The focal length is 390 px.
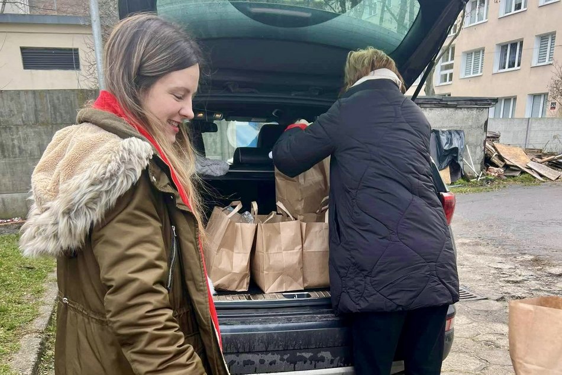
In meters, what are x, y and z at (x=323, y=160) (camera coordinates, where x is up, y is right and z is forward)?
(0.15, 0.23, 2.15)

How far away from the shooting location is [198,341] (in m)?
1.06

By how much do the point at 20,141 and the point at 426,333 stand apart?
526cm

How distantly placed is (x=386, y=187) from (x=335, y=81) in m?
1.43

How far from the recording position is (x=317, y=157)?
1.81 m

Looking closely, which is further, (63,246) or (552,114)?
(552,114)

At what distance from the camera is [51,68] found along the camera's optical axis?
1044 centimetres

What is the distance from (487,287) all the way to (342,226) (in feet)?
9.18

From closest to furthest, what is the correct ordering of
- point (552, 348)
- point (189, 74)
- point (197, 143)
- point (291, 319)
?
point (189, 74) → point (552, 348) → point (291, 319) → point (197, 143)

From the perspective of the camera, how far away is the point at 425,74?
2.30 m

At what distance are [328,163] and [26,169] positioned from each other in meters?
4.57

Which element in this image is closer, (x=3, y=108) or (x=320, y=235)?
(x=320, y=235)

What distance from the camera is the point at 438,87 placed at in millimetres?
24547

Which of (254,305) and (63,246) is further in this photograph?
(254,305)

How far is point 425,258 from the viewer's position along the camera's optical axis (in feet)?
5.29

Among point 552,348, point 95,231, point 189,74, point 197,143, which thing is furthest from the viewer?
point 197,143

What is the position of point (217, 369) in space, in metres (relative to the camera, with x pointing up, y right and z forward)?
(-0.50, -0.17, 1.08)

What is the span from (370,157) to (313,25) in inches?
40.6

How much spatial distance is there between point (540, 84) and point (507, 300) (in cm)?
1756

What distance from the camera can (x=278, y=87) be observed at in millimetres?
2885

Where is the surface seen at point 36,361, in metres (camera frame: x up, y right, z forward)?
(-0.97, -1.36, 2.19)

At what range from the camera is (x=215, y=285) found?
194cm

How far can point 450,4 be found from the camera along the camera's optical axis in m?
1.92
